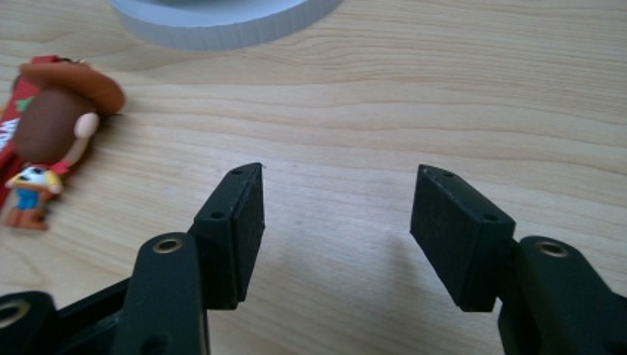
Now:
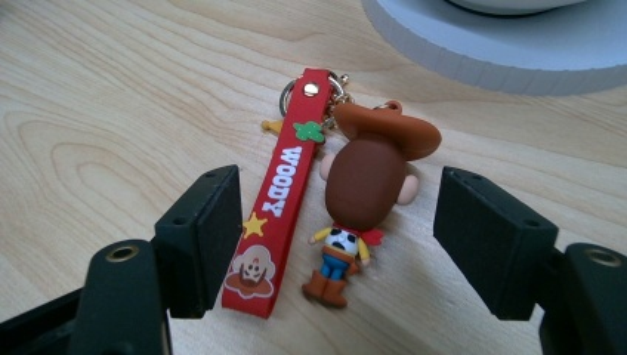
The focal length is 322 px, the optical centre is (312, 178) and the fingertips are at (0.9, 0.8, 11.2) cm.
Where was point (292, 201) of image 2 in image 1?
out of view
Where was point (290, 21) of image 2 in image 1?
[46, 27]
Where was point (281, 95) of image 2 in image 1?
[13, 82]
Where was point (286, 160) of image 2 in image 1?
[4, 130]
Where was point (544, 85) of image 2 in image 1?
[232, 38]
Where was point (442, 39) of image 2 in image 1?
[153, 17]
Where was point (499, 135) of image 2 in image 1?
[201, 80]
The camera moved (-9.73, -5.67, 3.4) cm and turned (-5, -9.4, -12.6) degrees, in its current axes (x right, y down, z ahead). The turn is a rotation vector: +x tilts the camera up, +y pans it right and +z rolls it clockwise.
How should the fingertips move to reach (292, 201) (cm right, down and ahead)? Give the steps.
In image 1: out of view, so can't triangulate
Depth ≈ 12.2 cm
Right of the camera = (x - centre x) · depth / focal length = (292 - 312) · 12.2 / 322 = -0.8 cm
Down from the camera = (y - centre y) · depth / focal length = (201 - 178) · 12.2 / 322 = 0.9 cm
From the fingertips = (right, down, depth) - fingertips = (-0.8, 0.9, 12.2) - (0.9, 0.8, 11.2) = (-1.7, 0.1, 1.0) cm
Between the fingers? maybe
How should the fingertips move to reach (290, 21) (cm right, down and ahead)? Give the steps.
In image 1: (46, 27)
Lens distortion: small
With the camera's turn undone = (46, 27) rotated by (5, 9.4, 12.6) degrees = (152, -37)
Shift in x = 152 - 290 = -138 px
Pixels from centre = 152 - 312 = -160 px
Depth = (focal length · move right - pixels from centre · move ahead) / shift = (322 · (-9.73) - (-160) · 3.4) / (-138) = (-3133.06 - (-544)) / (-138) = -2589.06 / (-138) = 18.8 cm
Right of the camera = (x - centre x) · depth / focal length = (290 - 312) · 18.8 / 322 = -1.3 cm
Down from the camera = (y - centre y) · depth / focal length = (21 - 178) · 18.8 / 322 = -9.2 cm
From the fingertips = (right, down, depth) - fingertips = (-1.3, -9.2, 18.8) - (0.9, 0.8, 11.2) = (-2.2, -10.0, 7.6) cm
Between the fingers? no
